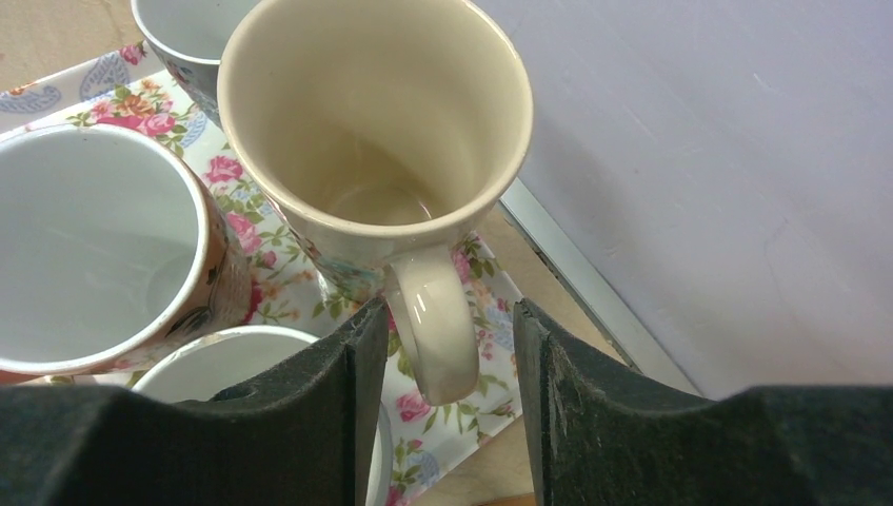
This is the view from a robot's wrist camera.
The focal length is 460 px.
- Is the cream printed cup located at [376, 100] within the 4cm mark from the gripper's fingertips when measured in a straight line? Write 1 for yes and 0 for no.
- 0
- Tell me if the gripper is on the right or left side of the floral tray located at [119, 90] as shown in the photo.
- right
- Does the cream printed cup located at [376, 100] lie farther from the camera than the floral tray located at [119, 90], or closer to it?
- closer
